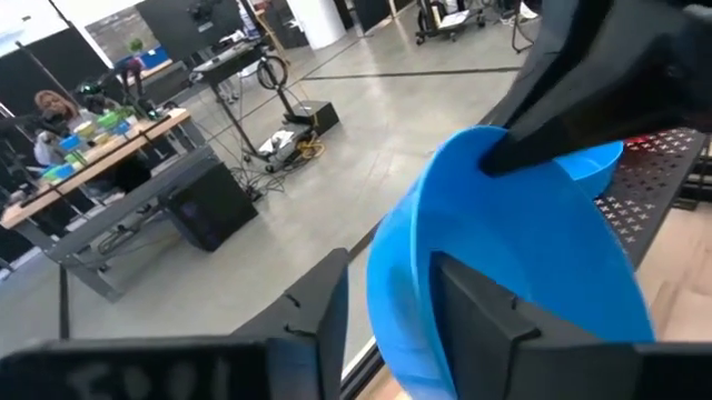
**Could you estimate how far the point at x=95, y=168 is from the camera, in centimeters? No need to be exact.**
It's roughly 222 centimeters from the lens.

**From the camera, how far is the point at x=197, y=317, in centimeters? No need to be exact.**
The depth is 203 centimeters.

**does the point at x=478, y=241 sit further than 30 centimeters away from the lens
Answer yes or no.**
no

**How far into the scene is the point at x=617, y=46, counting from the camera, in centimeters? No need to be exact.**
12 centimeters from the camera.

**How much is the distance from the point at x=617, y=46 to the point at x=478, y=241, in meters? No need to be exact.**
Close to 0.09 meters.

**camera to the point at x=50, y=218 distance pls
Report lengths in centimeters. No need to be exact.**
Looks like 228 centimeters.

